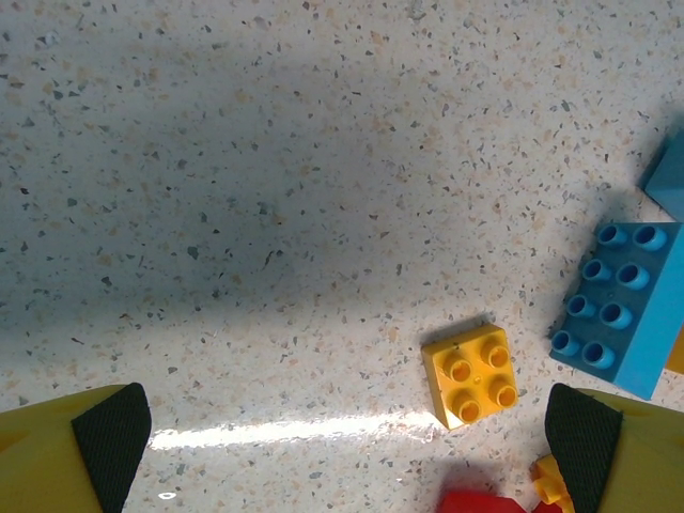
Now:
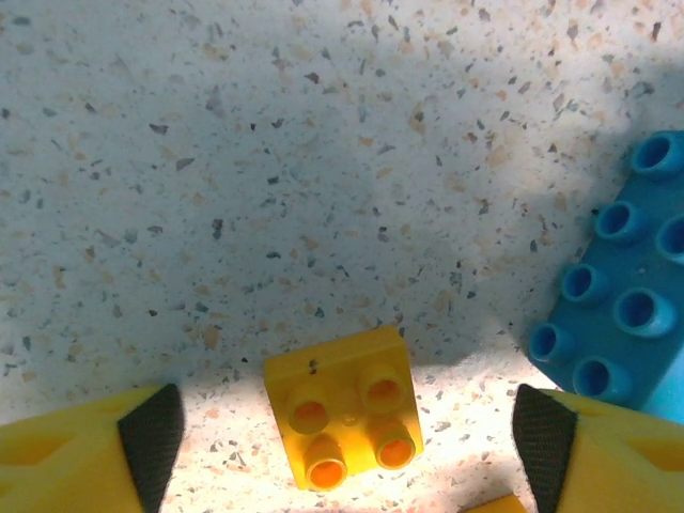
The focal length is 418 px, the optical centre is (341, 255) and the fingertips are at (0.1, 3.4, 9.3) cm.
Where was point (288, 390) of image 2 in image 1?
[444, 360]
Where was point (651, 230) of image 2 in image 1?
[612, 273]
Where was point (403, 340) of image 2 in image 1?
[502, 328]
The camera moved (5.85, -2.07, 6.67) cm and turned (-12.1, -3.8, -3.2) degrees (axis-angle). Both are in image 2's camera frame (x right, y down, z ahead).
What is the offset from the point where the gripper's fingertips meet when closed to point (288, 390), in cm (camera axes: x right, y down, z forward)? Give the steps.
Same point in image 1: (444, 360)
Lens distortion: small
Without the rotation = (444, 360) rotated by (12.1, 3.8, 3.2) degrees = (467, 277)
Disparity in x = 467 - 288 = 179 px
Pixels from centre = 467 - 341 = 126 px
Depth = (focal length * move right - pixels from centre * move ahead) / disparity = (418 * 5.85 - 126 * 6.67) / 179 = (2445.3 - 840.42) / 179 = 1604.88 / 179 = 9.0 cm
Right of the camera = (x - centre x) * depth / focal length = (288 - 341) * 9.0 / 418 = -1.1 cm
Down from the camera = (y - centre y) * depth / focal length = (390 - 255) * 9.0 / 418 = 2.9 cm
Offset = (right, down, depth) - fingertips = (-1.1, 2.9, 9.0) - (0.1, 3.4, 9.3) = (-1.2, -0.5, -0.3) cm
Between the fingers? yes
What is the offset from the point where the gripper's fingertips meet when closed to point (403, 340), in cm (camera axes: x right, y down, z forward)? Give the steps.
Same point in image 1: (502, 328)
Lens distortion: small
Without the rotation = (502, 328) rotated by (12.1, 3.8, 3.2) degrees = (530, 250)
Disparity in x = 530 - 403 = 127 px
Pixels from centre = 530 - 341 = 189 px
Depth = (focal length * move right - pixels from centre * move ahead) / disparity = (418 * 5.85 - 189 * 6.67) / 127 = (2445.3 - 1260.63) / 127 = 1184.67 / 127 = 9.3 cm
Right of the camera = (x - centre x) * depth / focal length = (403 - 341) * 9.3 / 418 = 1.4 cm
Down from the camera = (y - centre y) * depth / focal length = (340 - 255) * 9.3 / 418 = 1.9 cm
Offset = (right, down, depth) - fingertips = (1.4, 1.9, 9.3) - (0.1, 3.4, 9.3) = (1.3, -1.5, 0.0) cm
Between the fingers? maybe
